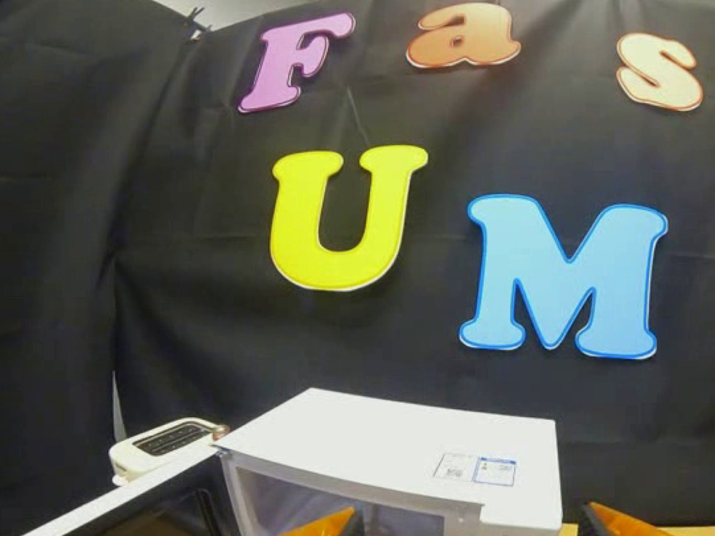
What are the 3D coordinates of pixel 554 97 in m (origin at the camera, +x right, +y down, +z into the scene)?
(0.330, -0.377, 0.663)

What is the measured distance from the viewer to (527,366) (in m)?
0.647

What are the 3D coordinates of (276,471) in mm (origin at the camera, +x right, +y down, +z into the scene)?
(-103, 248, 416)

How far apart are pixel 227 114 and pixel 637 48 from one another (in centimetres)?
89.1

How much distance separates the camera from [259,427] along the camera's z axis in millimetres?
523

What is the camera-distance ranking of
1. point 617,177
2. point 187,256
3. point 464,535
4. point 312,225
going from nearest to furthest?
point 464,535 → point 617,177 → point 312,225 → point 187,256

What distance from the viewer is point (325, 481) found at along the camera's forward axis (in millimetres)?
386

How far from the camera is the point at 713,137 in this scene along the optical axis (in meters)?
0.548

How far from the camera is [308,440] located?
0.484 m

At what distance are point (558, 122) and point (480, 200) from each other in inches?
8.78

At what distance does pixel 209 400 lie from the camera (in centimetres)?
86.6

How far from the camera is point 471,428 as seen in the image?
1.738 ft

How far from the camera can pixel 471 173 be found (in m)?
0.708

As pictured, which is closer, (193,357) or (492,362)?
(492,362)

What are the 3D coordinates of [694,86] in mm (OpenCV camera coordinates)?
(605, -459, 565)

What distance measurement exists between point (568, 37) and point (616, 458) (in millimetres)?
941

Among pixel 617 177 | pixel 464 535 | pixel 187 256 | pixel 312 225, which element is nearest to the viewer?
pixel 464 535

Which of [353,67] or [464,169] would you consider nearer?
[464,169]

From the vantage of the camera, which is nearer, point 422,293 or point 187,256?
point 422,293

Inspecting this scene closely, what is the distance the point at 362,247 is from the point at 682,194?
0.581m

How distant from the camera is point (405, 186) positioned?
73.4 centimetres

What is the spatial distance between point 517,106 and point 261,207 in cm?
53.3

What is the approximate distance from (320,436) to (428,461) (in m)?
0.147
